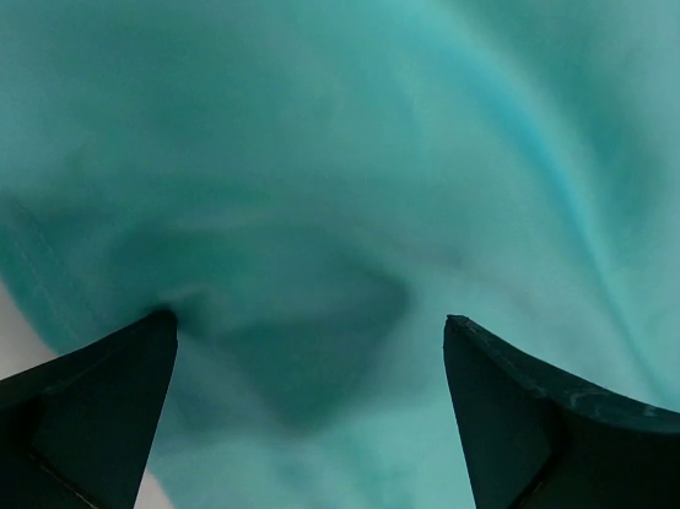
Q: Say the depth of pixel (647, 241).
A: 19.2 centimeters.
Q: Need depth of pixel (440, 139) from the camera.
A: 14.9 centimeters.
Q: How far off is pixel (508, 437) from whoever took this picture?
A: 9.6 centimeters.
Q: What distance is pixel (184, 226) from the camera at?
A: 13.9 centimeters.
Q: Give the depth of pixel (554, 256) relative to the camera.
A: 18.2 centimeters.
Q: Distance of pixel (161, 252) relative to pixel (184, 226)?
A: 1.1 centimeters.
